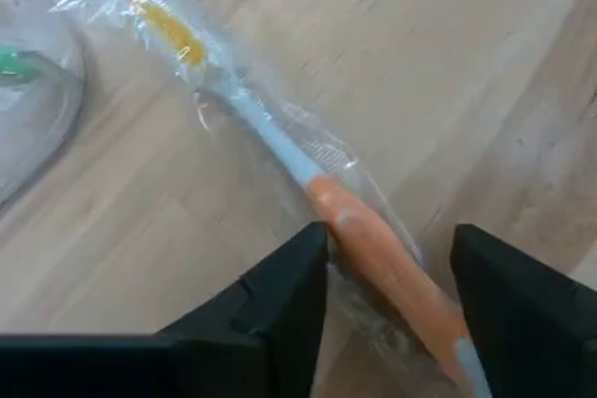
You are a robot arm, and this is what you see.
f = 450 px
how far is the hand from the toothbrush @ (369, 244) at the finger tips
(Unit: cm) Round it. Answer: 2 cm.
